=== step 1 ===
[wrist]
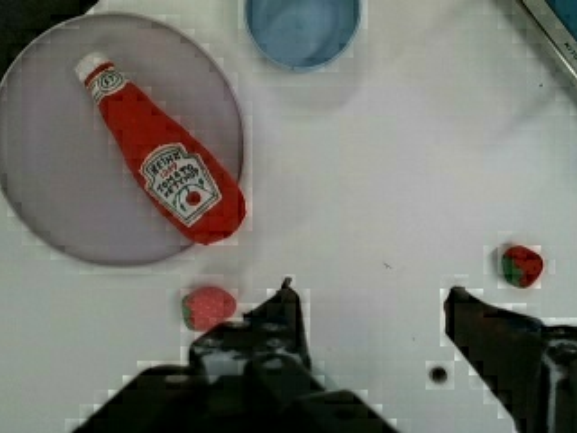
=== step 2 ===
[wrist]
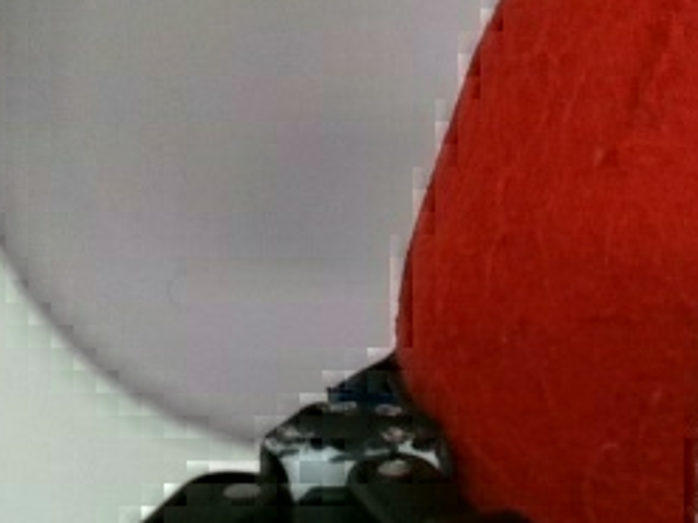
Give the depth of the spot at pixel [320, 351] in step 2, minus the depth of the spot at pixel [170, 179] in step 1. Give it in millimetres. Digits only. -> -170
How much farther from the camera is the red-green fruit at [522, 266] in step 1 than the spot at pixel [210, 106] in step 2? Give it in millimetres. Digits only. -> 275
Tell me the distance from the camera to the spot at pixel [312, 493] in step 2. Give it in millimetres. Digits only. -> 113
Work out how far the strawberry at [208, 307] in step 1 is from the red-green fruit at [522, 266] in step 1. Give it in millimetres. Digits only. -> 315
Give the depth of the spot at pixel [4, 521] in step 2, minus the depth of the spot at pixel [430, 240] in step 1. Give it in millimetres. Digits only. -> -261
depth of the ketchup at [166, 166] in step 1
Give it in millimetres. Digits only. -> 468
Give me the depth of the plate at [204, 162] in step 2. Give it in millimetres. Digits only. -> 295
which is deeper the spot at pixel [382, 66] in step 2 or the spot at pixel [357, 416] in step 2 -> spot at pixel [382, 66] in step 2
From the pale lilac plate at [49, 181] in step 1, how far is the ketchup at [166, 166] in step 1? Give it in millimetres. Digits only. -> 141
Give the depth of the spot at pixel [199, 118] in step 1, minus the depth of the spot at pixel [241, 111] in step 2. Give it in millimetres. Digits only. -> 241
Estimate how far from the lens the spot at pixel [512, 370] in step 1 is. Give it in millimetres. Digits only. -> 144
